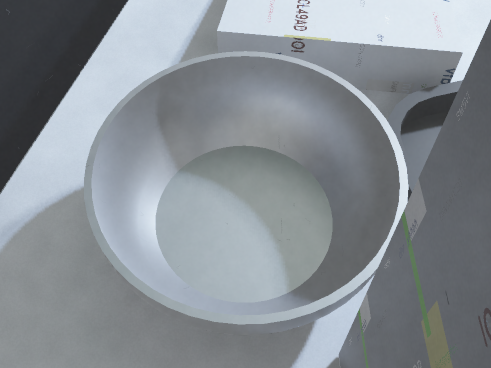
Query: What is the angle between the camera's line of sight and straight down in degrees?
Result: 32°
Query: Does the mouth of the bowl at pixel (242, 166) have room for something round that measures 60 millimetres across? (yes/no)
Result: yes
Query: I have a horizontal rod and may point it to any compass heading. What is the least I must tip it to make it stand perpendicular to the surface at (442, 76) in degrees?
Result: 0°
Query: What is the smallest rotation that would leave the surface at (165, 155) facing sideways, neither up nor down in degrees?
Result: 43°
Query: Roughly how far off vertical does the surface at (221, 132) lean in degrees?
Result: 48°
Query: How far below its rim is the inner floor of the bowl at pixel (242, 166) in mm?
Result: 43 millimetres
